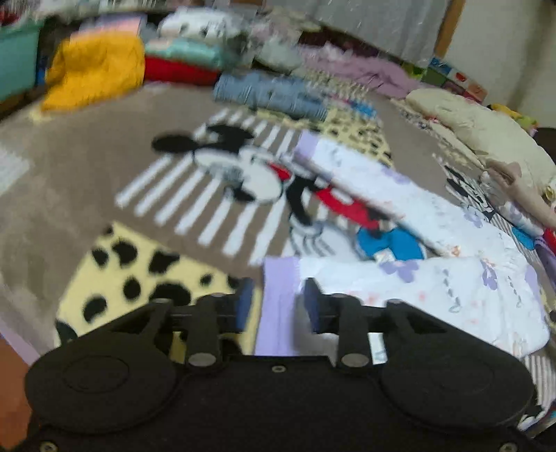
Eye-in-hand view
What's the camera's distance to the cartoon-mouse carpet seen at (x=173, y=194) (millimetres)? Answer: 230
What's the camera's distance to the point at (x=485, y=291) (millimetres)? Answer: 233
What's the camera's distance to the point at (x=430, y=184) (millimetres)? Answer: 445
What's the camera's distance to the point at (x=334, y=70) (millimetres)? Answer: 1116
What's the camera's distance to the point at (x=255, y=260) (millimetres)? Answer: 205
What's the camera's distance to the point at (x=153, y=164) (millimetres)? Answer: 255
